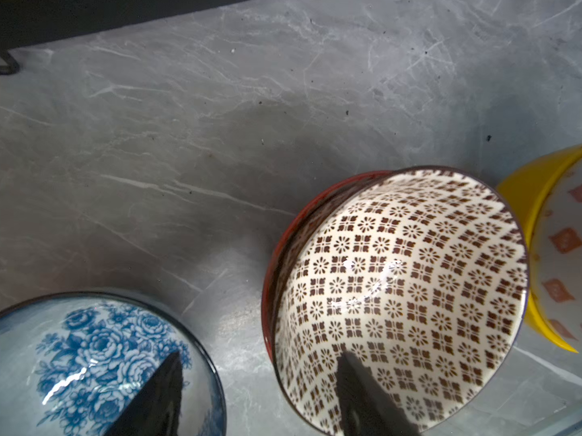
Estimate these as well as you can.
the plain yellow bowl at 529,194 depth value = 15.9 cm.
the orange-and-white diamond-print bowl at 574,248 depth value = 13.3 cm.
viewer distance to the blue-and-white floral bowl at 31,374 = 12.7 cm.
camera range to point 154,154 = 15.1 cm.
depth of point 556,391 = 25.6 cm.
